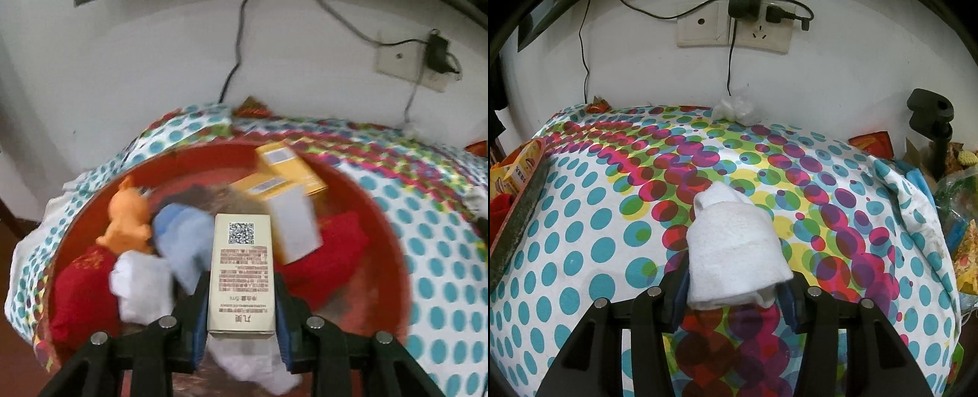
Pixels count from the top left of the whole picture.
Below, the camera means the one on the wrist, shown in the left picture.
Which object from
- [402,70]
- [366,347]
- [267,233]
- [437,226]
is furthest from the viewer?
[402,70]

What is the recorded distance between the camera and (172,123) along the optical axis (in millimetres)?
369

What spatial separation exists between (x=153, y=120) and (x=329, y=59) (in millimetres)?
387

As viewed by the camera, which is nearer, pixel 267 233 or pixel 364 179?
pixel 267 233

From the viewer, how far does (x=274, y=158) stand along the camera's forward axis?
0.23 meters

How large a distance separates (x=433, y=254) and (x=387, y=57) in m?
0.34

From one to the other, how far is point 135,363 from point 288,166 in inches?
7.96

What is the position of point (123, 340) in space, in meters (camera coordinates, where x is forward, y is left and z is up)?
(0.063, 0.044, -0.051)

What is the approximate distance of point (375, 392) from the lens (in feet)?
0.13

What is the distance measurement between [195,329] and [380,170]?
325 millimetres

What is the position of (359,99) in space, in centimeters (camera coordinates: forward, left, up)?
(37.5, -22.1, 19.2)

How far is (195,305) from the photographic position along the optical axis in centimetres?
8.4

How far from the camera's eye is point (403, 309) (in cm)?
12.1

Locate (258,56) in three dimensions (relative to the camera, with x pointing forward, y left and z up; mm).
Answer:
(358, -27, 254)

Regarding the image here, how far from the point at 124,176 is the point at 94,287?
146mm

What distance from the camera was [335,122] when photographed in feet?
1.32

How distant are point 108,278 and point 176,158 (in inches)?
6.65

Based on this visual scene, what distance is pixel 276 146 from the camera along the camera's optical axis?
0.804 ft

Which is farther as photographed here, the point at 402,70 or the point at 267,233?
the point at 402,70

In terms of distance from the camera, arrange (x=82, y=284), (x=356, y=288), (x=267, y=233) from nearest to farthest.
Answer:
(x=267, y=233) < (x=82, y=284) < (x=356, y=288)

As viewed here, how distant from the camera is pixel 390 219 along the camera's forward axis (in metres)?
0.23

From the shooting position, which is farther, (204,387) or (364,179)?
(364,179)

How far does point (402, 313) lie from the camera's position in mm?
119
